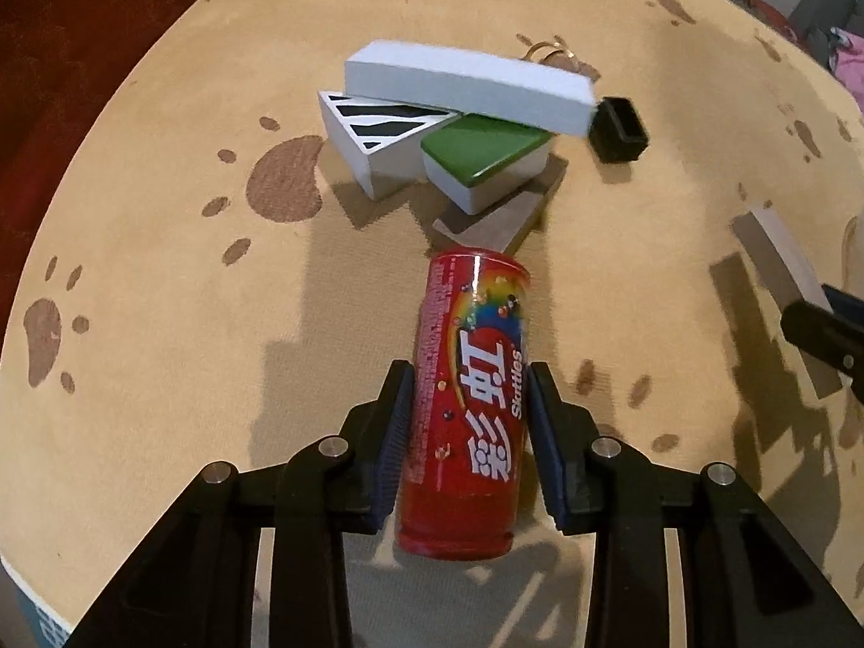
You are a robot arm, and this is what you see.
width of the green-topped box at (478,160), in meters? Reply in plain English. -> The span of the green-topped box at (478,160) from edge to edge is 0.039 meters.
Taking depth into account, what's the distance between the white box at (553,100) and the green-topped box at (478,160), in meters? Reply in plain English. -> As the crow flies, the white box at (553,100) to the green-topped box at (478,160) is 0.033 meters.
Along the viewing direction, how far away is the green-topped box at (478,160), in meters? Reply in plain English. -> Looking through the camera, the green-topped box at (478,160) is about 0.126 meters away.
